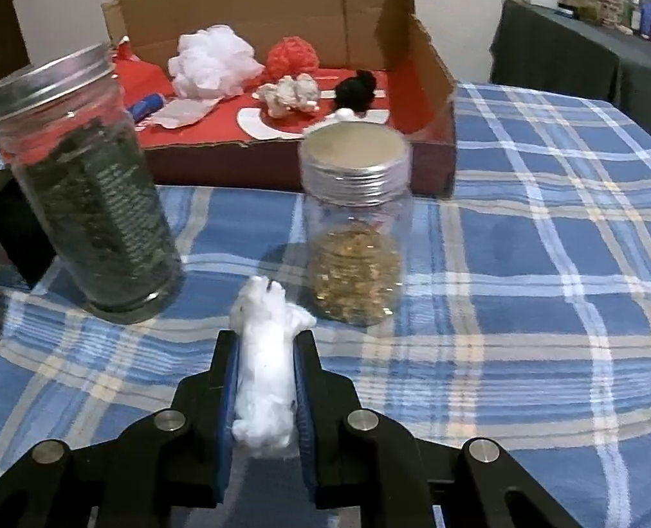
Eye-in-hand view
1. Where along the depth axis is pixel <79, 159>, counting from the camera, in inches? Use a full sentence.
The range from the camera to pixel <79, 159> is 4.8 inches.
2. distance from camera to pixel <446, 11>, in inches? Use a full sentence.
Pixel <446, 11> is at a depth of 40.9 inches.
3. Pixel <509, 297> — depth, in inches? Use a full sentence.
From where the picture was taken, pixel <509, 297> is about 7.1 inches away.
4. Relative to the camera, is pixel <449, 483> farther off than pixel <541, 279>?
no
5. Distance between pixel <449, 483> and pixel <446, 11> please
Give it in inches. Use a full sentence.
Pixel <449, 483> and pixel <446, 11> are 52.5 inches apart.
6. how much behind pixel <376, 339> is pixel <299, 200>
Give it in inches. Use a full sentence.
In this image, pixel <299, 200> is behind pixel <376, 339> by roughly 3.0 inches.
7. What distance is there between pixel <376, 339> and pixel <509, 297>, in inches? Use a full sentence.
Measured in 3D, the distance from pixel <376, 339> to pixel <509, 297> is 2.8 inches.
8. Measure the straight-line distance from pixel <79, 159> to pixel <299, 200>. Give it in inches. Use a full sentence.
From pixel <79, 159> to pixel <299, 200> it is 5.4 inches.
